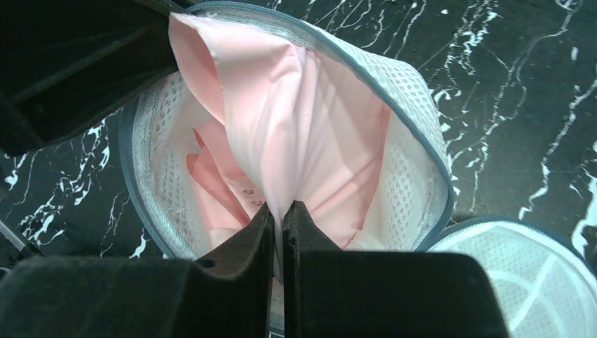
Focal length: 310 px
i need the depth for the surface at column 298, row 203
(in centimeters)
13
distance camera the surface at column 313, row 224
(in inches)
4
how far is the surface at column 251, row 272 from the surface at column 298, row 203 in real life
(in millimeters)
70
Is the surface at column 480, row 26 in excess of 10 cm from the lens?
Yes.
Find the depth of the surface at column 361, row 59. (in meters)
0.13
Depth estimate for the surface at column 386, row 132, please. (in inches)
7
